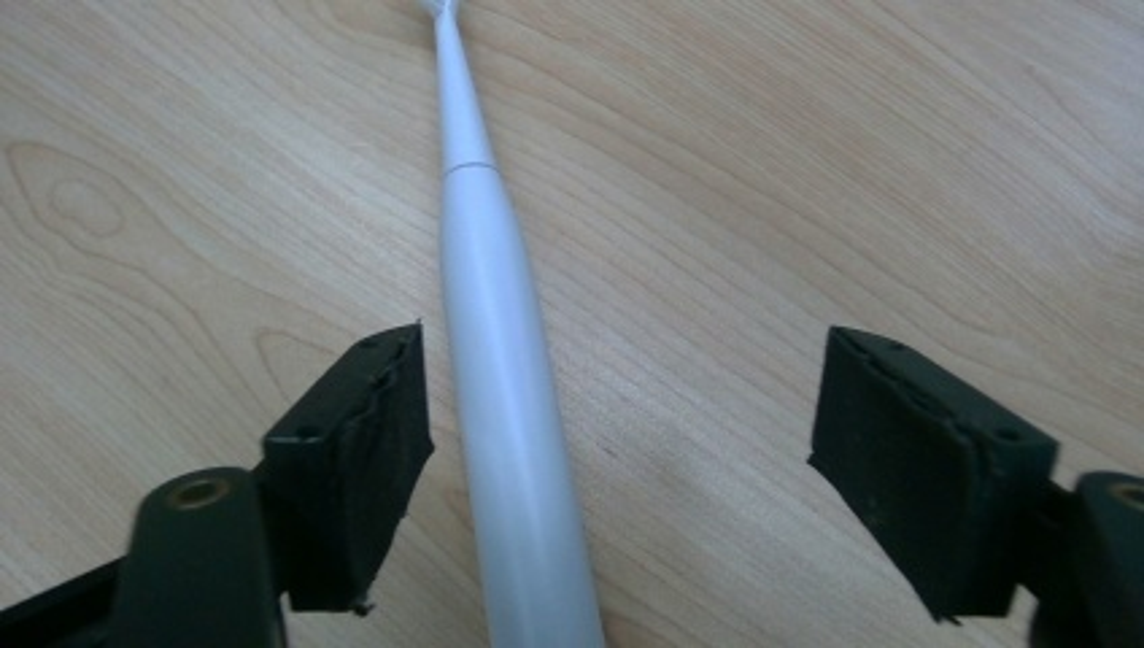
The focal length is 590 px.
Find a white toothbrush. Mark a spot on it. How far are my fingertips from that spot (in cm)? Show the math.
Where the fingertips would meet: at (617, 357), depth ≈ 11.2 cm
White toothbrush: at (505, 446), depth ≈ 13.7 cm
Ahead = object depth - fingertip depth = 13.7 - 11.2 = 2.5 cm
Right of the fingertips ≈ -2.4 cm
Down from the fingertips ≈ 2.2 cm
Distance = √(ahead² + right² + down²) = √(2.5² + (-2.4)² + 2.2²) = 4.1 cm
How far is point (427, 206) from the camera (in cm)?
17.5
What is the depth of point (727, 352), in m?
0.168
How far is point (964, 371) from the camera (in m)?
0.170
